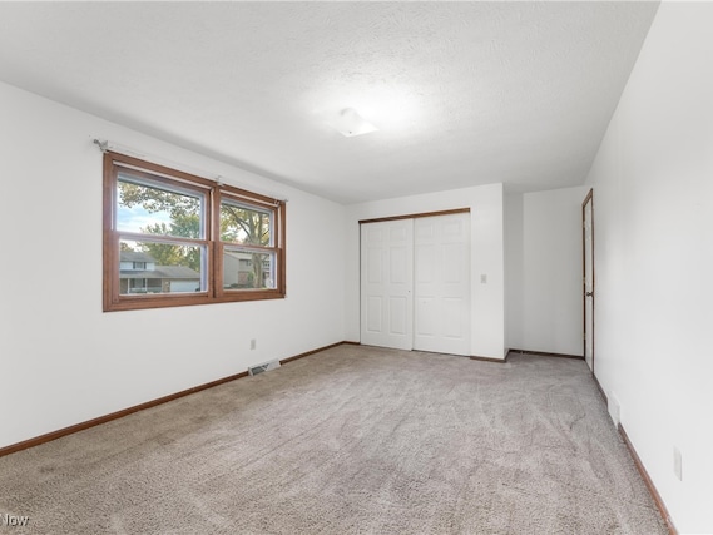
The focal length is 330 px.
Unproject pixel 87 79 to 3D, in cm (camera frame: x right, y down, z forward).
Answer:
(-170, -119, 209)

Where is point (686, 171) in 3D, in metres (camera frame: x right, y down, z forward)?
(1.33, -0.39, 1.30)

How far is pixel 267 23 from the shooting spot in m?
1.61

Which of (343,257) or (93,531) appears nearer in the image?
(93,531)

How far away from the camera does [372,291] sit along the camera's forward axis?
541 cm

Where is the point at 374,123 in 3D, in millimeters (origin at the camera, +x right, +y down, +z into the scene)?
(143, -1165, 2641)

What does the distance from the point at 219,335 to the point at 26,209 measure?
1.88 meters

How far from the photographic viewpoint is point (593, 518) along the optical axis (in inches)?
60.0

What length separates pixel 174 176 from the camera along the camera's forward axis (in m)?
3.11

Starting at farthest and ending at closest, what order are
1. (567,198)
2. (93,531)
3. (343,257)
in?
1. (343,257)
2. (567,198)
3. (93,531)

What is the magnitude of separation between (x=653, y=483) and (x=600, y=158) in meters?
2.65

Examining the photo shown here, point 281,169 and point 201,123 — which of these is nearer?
point 201,123

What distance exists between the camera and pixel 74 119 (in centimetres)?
247

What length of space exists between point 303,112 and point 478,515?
270 cm

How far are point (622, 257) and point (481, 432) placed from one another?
5.25 ft

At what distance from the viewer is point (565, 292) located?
458cm

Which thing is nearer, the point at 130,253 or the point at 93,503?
the point at 93,503

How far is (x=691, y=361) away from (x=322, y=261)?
4331 millimetres

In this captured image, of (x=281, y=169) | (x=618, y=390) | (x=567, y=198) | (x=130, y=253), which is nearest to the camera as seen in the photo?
(x=618, y=390)

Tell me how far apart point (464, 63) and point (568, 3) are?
54 centimetres

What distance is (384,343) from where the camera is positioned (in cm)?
528

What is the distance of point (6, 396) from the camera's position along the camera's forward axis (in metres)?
2.12

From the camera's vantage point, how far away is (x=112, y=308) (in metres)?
2.66
